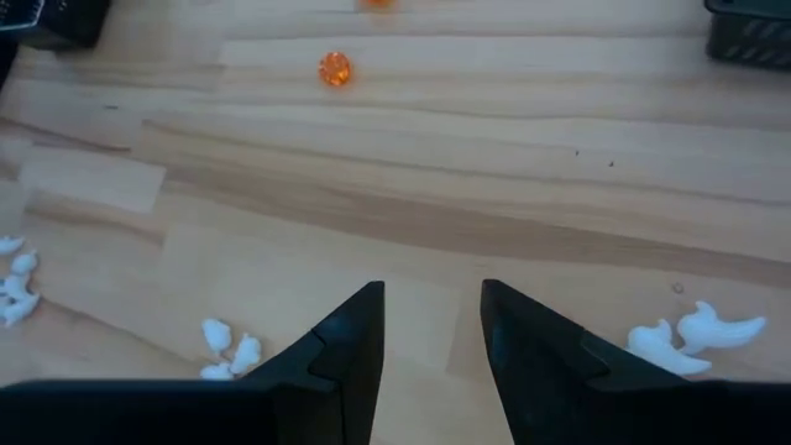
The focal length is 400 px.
Query: Operator question: how far should I jog the arm left/right and up/down to center on the small white trinket near (249, 351)?
Result: Shift 10.7 cm to the left and 11.0 cm down.
Query: From where this photo was taken, how far away is the small white trinket near (249, 351)?
Result: Roughly 25.6 cm from the viewpoint.
